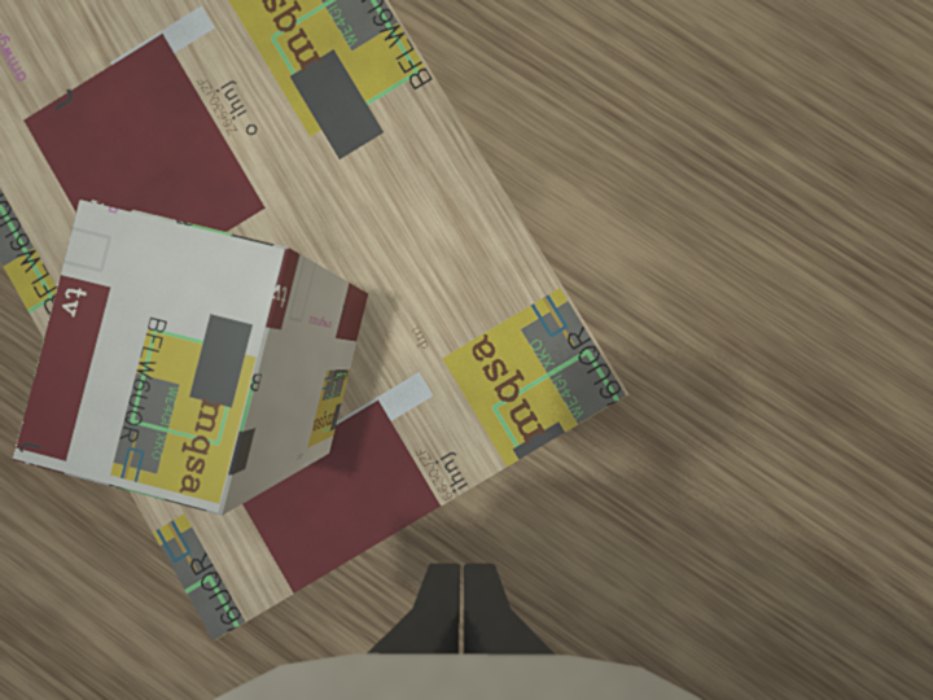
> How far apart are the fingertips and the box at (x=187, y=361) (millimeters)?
roughly 93 mm
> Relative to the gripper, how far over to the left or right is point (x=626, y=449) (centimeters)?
7.1 cm to the right
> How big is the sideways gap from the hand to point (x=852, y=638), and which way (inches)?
6.5 in to the right
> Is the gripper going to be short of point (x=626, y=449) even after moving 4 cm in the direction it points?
yes
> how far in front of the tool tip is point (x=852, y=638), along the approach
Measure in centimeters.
roughly 8.1 cm
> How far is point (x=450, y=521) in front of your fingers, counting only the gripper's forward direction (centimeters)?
roughly 8.8 cm
